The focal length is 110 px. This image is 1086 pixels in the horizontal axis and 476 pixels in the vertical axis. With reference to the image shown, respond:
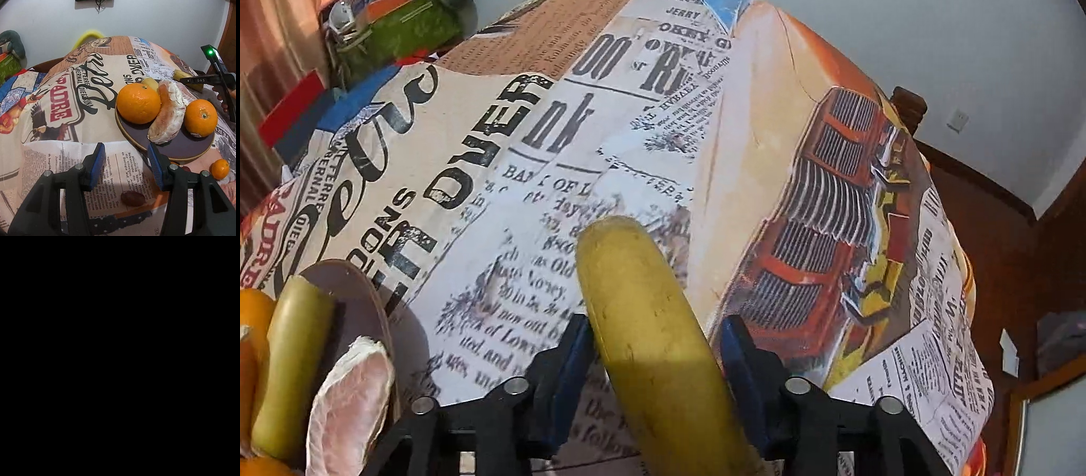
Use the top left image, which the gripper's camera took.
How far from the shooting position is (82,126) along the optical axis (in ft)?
0.52

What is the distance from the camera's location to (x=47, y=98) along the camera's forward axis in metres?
0.18

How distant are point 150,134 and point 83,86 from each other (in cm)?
17.4

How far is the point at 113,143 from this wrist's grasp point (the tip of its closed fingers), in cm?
2.4

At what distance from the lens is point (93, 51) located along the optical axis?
352 mm

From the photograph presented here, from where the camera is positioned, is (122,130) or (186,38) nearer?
(122,130)

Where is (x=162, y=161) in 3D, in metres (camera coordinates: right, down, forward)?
(0.036, 0.037, 0.082)

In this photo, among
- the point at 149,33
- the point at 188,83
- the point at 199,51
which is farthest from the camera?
the point at 199,51

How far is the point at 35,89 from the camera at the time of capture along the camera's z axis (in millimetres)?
545

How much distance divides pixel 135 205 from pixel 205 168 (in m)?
0.12

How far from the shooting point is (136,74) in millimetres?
293

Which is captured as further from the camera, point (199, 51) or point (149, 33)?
point (199, 51)

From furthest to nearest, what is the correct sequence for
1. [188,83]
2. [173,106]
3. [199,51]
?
[199,51], [188,83], [173,106]

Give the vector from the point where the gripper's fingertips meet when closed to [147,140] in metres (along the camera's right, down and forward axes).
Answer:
(0.030, -0.002, 0.021)

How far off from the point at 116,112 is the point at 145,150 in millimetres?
74

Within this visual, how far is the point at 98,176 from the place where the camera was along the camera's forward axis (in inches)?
3.37

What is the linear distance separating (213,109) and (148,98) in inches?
4.33

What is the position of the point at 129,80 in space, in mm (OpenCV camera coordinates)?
(29, -96, 276)

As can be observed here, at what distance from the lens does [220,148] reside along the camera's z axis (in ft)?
0.45

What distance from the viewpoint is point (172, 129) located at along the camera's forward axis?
0.13 metres

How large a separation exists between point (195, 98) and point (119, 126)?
17.5 cm

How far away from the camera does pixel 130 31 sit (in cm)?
101.5

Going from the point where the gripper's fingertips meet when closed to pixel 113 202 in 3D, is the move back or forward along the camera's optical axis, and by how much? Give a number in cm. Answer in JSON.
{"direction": "back", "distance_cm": 3.1}

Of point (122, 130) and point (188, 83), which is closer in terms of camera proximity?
point (122, 130)

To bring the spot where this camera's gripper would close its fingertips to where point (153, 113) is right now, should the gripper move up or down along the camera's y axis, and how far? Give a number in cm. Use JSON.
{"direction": "up", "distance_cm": 3.9}

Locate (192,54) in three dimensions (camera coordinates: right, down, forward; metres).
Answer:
(1.208, -1.071, 1.326)

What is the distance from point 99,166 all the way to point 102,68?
285 millimetres
